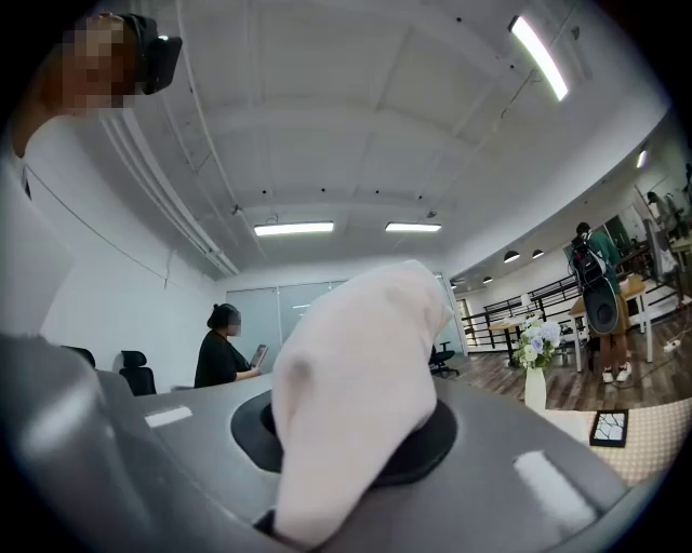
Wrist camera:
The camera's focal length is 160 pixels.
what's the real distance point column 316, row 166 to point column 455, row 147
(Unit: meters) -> 2.35 metres
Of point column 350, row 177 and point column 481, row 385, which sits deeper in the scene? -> It's point column 350, row 177.
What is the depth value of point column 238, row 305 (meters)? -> I'd say 2.72 metres.
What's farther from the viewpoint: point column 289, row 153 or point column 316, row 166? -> Point column 316, row 166 is further away.
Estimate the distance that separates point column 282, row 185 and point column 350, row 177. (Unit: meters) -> 1.14 metres or so.
